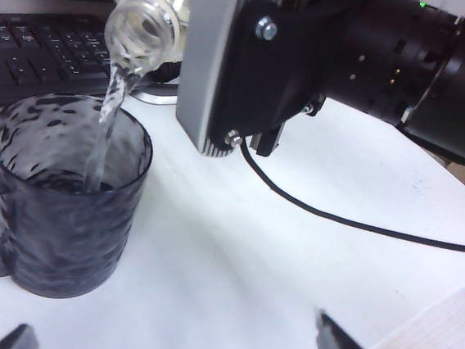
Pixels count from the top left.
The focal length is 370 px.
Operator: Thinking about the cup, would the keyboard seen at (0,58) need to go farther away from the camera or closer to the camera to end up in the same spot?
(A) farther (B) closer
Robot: B
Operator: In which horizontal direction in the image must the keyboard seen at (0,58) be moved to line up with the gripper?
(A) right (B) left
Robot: A
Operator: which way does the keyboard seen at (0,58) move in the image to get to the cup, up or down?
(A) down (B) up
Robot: A
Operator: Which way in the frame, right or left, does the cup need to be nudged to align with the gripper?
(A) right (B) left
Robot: A
